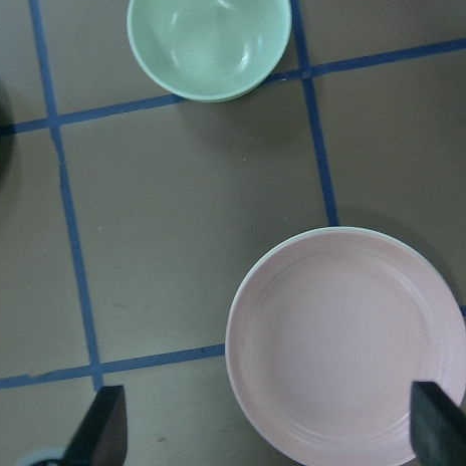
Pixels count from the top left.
How far does the pink plate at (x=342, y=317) sit from the gripper fingertips?
It's 27.8 cm.
